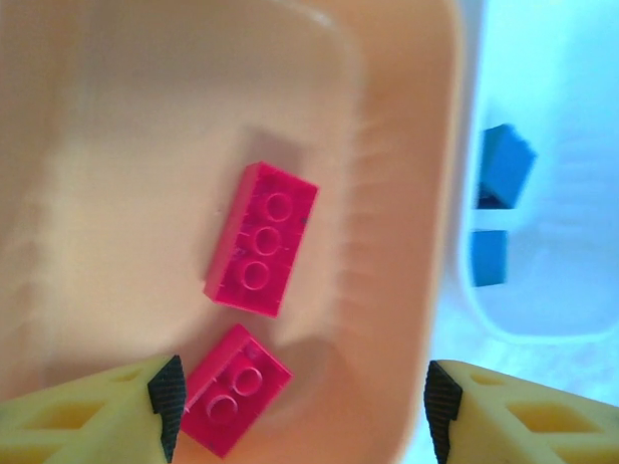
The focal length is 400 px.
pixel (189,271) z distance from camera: 18.1 cm
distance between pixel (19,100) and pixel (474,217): 24.6 cm
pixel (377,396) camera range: 18.2 cm
